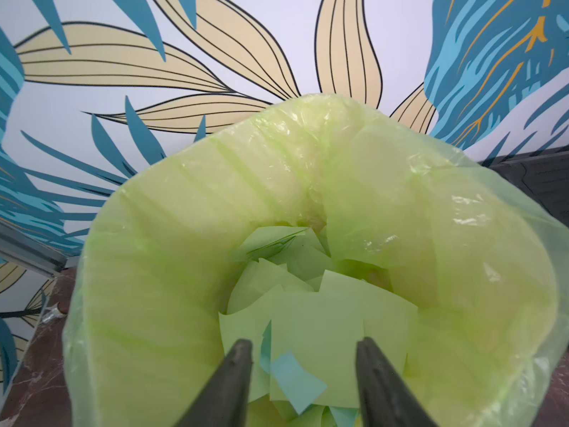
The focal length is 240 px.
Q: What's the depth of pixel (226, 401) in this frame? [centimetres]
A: approximately 6.8 cm
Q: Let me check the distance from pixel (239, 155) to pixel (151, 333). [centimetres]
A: approximately 13.1 cm
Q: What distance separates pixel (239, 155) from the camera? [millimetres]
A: approximately 202 mm
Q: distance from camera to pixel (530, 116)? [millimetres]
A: approximately 360 mm
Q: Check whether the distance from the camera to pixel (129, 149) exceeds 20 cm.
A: yes
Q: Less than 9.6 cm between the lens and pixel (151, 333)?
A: no
